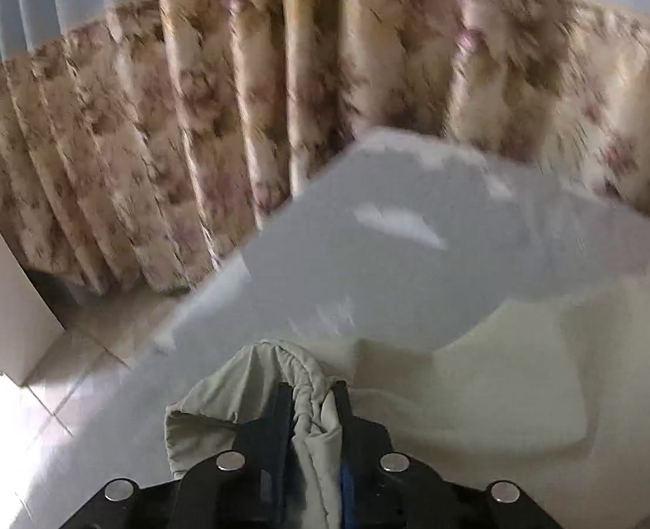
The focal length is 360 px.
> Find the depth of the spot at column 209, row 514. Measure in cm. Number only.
5.2
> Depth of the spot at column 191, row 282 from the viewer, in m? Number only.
1.010
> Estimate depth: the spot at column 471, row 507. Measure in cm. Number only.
5.9
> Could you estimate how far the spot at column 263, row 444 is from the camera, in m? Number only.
0.079
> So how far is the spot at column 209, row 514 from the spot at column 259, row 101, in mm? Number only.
550
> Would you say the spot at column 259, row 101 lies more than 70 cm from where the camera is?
No
